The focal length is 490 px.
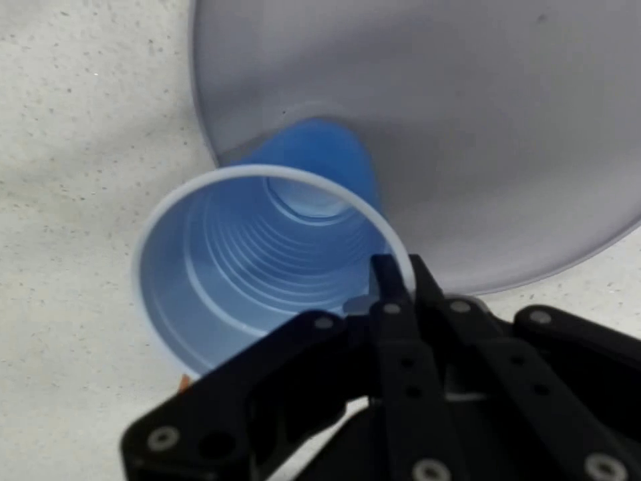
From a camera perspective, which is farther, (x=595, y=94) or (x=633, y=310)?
(x=633, y=310)

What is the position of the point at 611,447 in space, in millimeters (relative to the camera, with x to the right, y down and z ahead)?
(43, 31, 74)

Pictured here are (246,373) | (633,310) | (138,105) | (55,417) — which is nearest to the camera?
(246,373)

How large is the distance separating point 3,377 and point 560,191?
43.4 centimetres

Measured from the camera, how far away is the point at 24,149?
0.915ft

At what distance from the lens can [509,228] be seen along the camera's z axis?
291mm

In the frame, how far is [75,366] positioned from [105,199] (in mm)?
165

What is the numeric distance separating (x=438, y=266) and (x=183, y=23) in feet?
0.657

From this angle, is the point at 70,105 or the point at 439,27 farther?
the point at 70,105

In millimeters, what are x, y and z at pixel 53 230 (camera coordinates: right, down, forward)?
(-172, -6, 311)

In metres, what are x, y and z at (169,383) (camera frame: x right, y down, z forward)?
(-0.122, 0.115, 0.391)

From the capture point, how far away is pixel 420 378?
0.090 metres

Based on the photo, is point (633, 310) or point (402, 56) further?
point (633, 310)

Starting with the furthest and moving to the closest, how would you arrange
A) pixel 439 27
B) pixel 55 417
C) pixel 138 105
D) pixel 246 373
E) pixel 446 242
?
pixel 55 417
pixel 446 242
pixel 138 105
pixel 439 27
pixel 246 373

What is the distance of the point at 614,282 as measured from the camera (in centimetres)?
31.9

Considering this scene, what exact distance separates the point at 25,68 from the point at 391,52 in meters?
0.191

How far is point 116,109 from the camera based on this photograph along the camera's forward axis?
10.38 inches

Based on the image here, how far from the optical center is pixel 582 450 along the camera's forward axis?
0.074 m

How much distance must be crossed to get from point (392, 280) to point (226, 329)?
0.084m

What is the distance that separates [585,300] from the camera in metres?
0.328

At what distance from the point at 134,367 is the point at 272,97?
249mm

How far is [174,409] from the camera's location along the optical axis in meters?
0.091

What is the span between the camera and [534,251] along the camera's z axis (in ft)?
0.973
